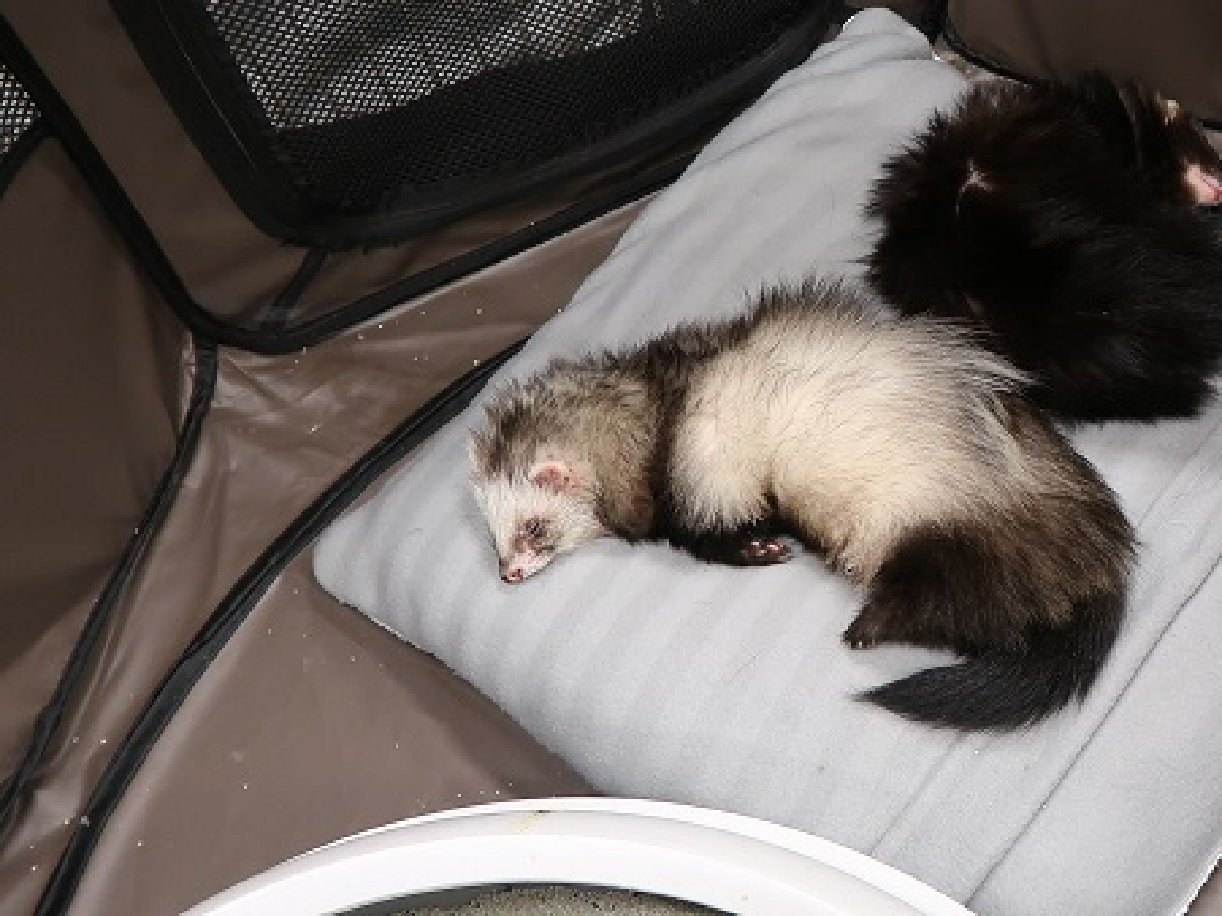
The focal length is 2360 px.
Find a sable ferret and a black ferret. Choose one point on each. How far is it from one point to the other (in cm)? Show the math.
Sable ferret: pixel (835, 483), depth ≈ 114.6 cm
Black ferret: pixel (1071, 242), depth ≈ 115.3 cm
Difference across the image ≈ 16.5 cm
Depth difference = 115.3 - 114.6 = 0.7 cm
Distance = sqrt(difference across the image^2 + depth difference^2) = sqrt(16.5^2 + 0.7^2) = 16.5 cm
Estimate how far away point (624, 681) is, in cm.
116.3
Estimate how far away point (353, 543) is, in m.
1.250
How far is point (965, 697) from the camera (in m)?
1.100
